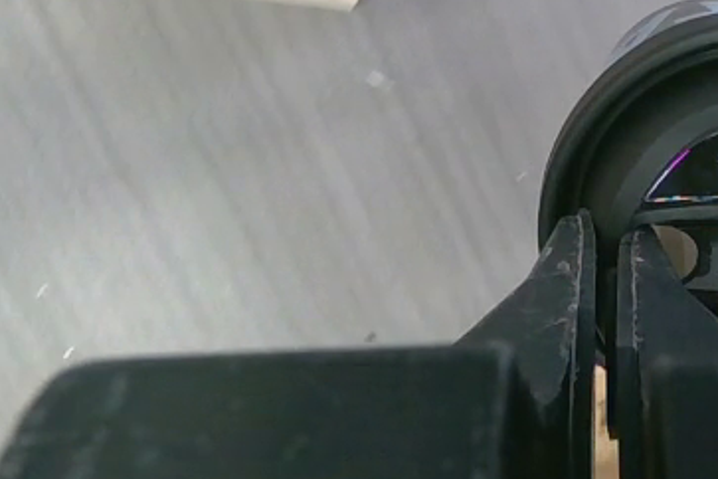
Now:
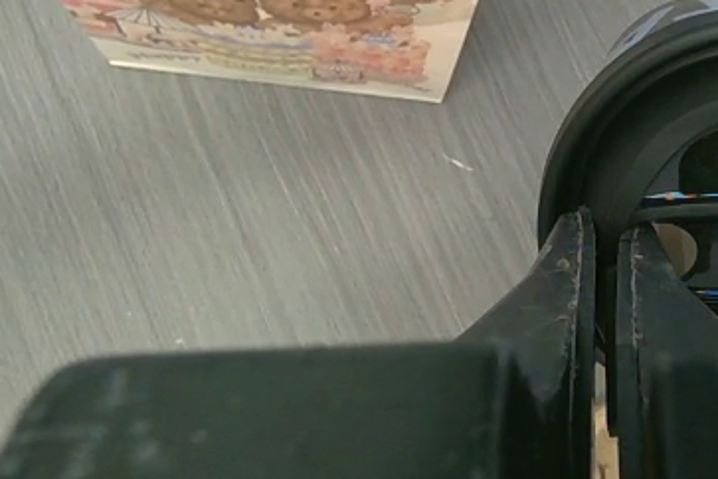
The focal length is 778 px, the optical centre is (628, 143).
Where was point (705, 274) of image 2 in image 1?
moved
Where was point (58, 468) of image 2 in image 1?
on the gripper
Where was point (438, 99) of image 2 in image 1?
[349, 7]
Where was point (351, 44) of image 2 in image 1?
out of view
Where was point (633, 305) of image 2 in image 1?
on the gripper
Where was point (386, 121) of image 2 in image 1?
[288, 30]
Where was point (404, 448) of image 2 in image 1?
on the gripper
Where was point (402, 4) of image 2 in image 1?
out of view
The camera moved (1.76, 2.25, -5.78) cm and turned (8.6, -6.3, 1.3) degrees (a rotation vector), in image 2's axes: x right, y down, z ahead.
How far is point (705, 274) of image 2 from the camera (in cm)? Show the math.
In image 1: it moved, so can't triangulate
Depth ≈ 15.1 cm
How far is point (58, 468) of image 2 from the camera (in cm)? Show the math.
In image 1: it moves with the camera, so can't triangulate
Depth ≈ 3.1 cm
